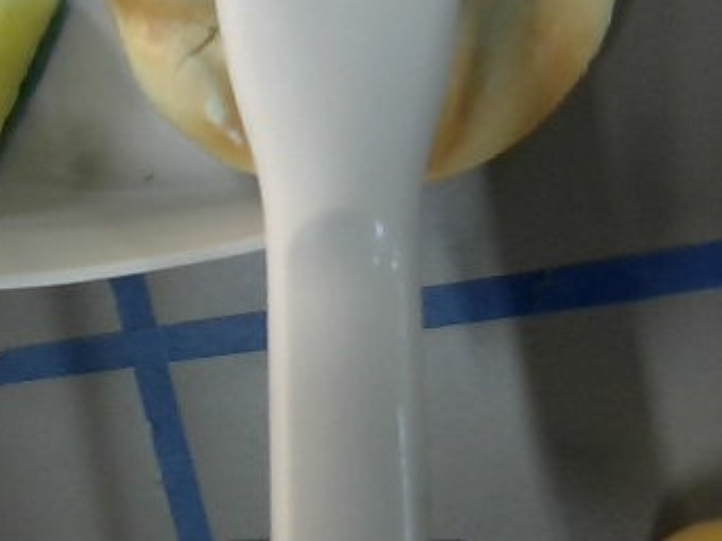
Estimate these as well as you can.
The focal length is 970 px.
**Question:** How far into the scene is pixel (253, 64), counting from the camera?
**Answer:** ~14.3 cm

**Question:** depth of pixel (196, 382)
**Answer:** ~23.9 cm

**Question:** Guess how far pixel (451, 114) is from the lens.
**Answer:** ~18.3 cm

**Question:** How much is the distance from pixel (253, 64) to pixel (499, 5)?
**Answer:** ~5.9 cm

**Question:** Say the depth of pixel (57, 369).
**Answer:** ~24.7 cm

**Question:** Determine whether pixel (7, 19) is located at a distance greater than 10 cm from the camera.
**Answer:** yes

